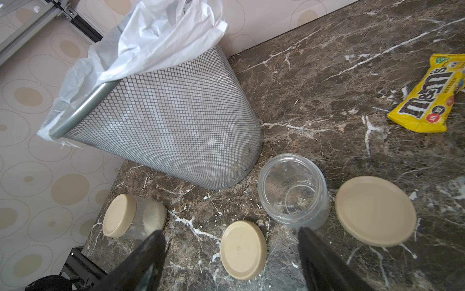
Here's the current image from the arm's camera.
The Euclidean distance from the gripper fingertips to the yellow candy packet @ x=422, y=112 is 31.6 centimeters.
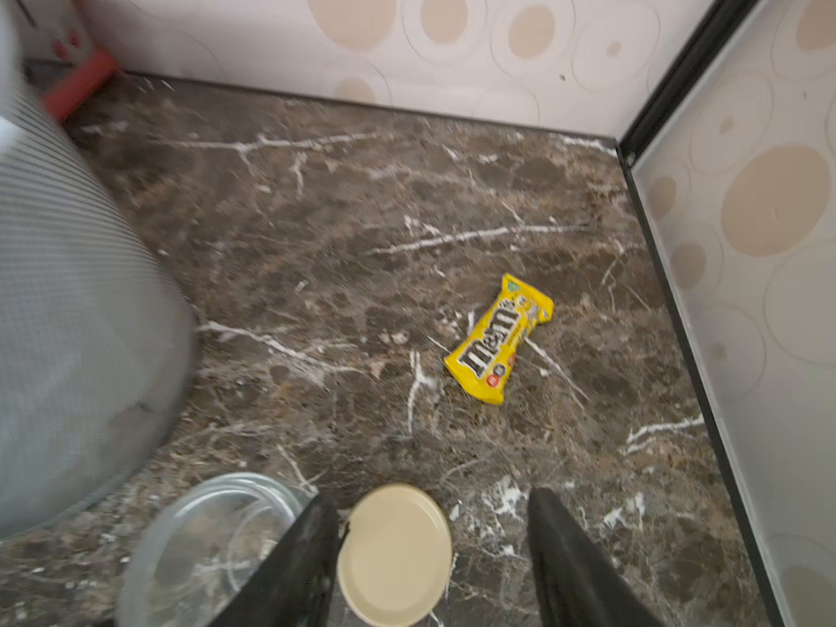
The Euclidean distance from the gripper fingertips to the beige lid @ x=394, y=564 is 19.4 centimeters.
